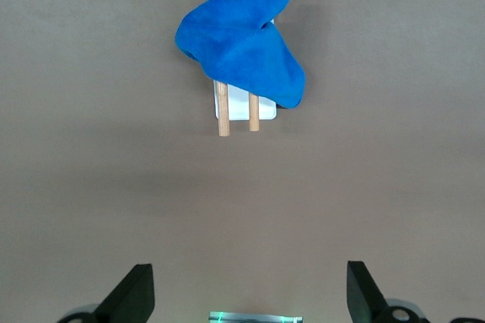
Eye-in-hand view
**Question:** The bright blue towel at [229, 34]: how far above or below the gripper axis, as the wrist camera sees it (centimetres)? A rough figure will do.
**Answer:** up by 18 cm

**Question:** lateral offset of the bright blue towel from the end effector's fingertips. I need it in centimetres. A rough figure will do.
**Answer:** left by 4 cm

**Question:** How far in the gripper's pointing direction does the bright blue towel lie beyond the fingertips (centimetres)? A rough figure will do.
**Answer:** 27 cm

